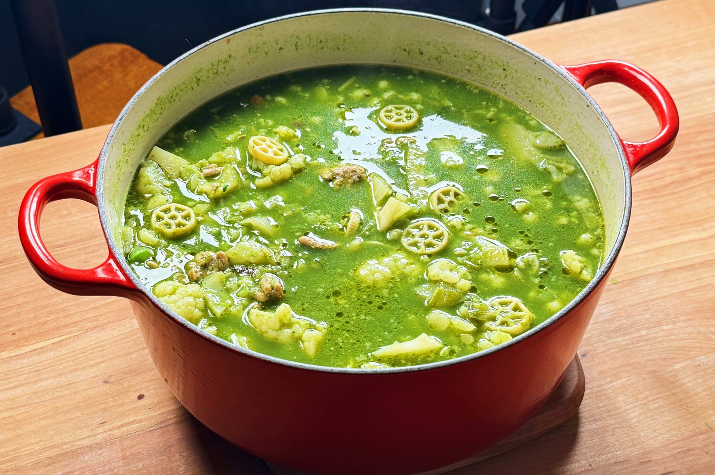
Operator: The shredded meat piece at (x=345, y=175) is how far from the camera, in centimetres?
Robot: 68.9 centimetres from the camera.
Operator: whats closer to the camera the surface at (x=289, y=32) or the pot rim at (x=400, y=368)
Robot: The pot rim at (x=400, y=368) is closest.
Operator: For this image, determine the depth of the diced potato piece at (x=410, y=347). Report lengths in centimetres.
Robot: Somewhere near 59.1 centimetres.
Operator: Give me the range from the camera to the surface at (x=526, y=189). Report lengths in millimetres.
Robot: 687 millimetres.
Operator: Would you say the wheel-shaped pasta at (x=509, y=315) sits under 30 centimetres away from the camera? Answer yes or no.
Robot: No
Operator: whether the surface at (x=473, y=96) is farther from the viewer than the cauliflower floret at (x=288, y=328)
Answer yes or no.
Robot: Yes
